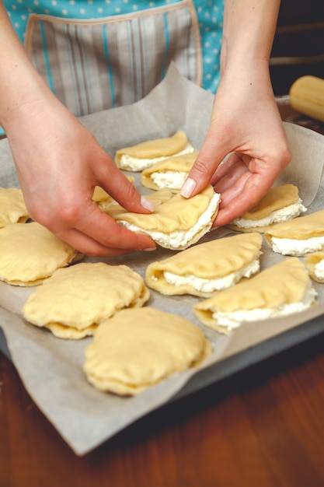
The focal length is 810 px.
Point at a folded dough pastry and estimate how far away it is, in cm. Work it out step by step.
Location: (141, 350)
Opposite edges: (84, 366), (202, 334)
Size in the image = sqrt((202 - 84)^2 + (366 - 334)^2) = 122 px
Actual size ≈ 8.2 cm
Distance = focal length * actual size / size in the image = 810 * 8.2 / 122 = 54.4 cm
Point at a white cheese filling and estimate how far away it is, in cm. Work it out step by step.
Location: (263, 312)
Opposite edges: (217, 322), (314, 300)
Size in the image = sqrt((314 - 217)^2 + (322 - 300)^2) = 99 px
Actual size ≈ 7.2 cm
Distance = focal length * actual size / size in the image = 810 * 7.2 / 99 = 58.9 cm
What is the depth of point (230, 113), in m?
0.69
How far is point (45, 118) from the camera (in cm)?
60.6
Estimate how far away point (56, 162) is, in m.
0.60
